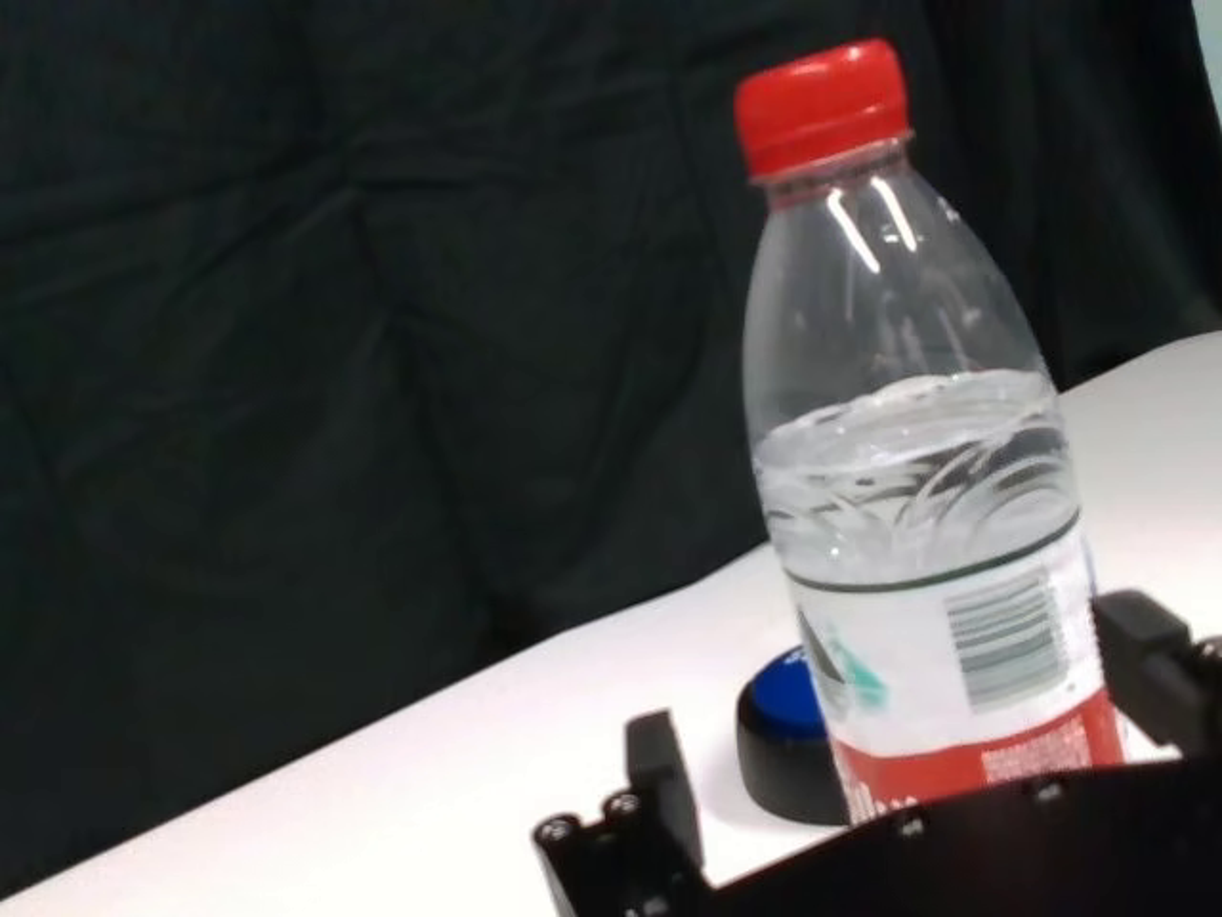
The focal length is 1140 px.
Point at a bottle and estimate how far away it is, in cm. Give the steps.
Location: (909, 453)
Endpoints: (752, 455), (1053, 389)
Apparent size = √((1053 − 752)² + (455 − 389)²) = 308 px
True size ≈ 6.0 cm
Distance from the camera = focal length × true size ÷ apparent size = 1140 × 6.0 ÷ 308 = 22.2 cm
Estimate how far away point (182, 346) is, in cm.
50.1
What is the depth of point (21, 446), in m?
0.47
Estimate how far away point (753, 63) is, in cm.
61.0
